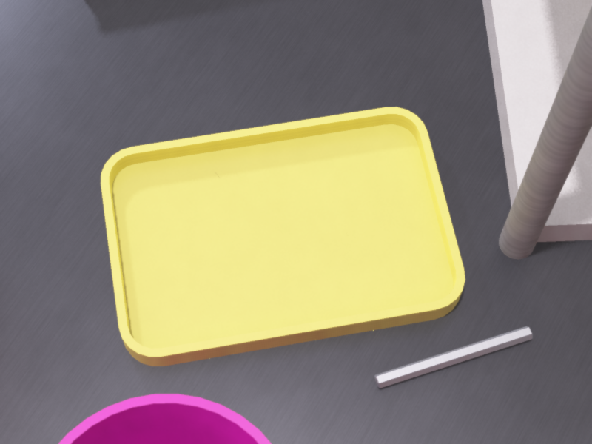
Could you estimate how far the tray seen at column 278, row 236 is from the camera?
(A) 243 millimetres
(B) 477 millimetres

(B) 477 millimetres

Point column 385, row 249 is how far from the camera?
(A) 293 millimetres
(B) 475 millimetres

(B) 475 millimetres

Point column 576, row 192 — depth?
(A) 725 millimetres
(B) 1713 millimetres
(C) 1115 millimetres
(D) 472 millimetres

(D) 472 millimetres

depth of point column 357, row 118
(A) 1079 millimetres
(B) 491 millimetres

(B) 491 millimetres

Point column 211, row 430 further away than point column 193, row 158?
(A) Yes
(B) No

(B) No

Can you tell how far point column 546, row 112 is from the camera?
(A) 318 millimetres
(B) 488 millimetres

(B) 488 millimetres

For this image, determine the depth of point column 65, row 400.
(A) 1914 millimetres
(B) 928 millimetres
(C) 450 millimetres

(C) 450 millimetres

Based on this photo, what's the distance between the tray seen at column 278, row 236 and point column 576, row 192?
(A) 123 millimetres
(B) 27 millimetres
(C) 57 millimetres
(D) 12 millimetres

(A) 123 millimetres

